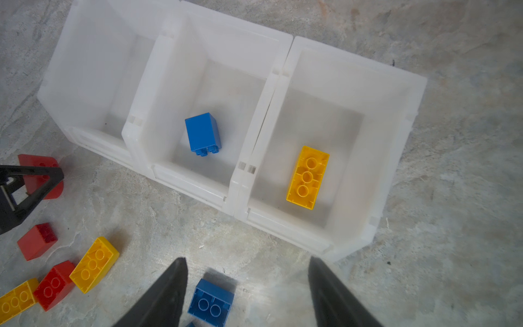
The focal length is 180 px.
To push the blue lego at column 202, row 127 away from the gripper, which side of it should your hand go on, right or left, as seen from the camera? right
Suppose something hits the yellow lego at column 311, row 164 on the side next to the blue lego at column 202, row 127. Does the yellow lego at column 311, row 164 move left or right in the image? right
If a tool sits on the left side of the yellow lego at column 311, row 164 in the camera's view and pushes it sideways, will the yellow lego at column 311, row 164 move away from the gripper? yes
